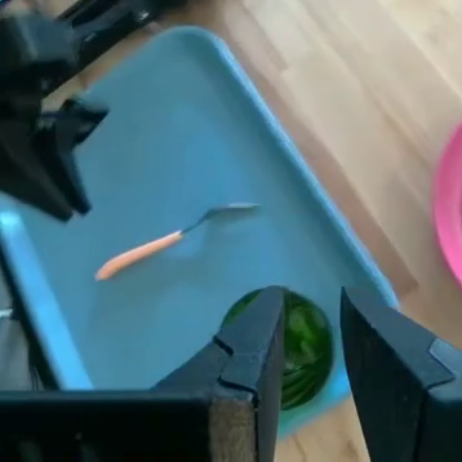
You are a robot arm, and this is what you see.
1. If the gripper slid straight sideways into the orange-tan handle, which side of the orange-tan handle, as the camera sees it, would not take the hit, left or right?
Left.
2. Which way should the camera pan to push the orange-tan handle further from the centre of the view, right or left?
Right.
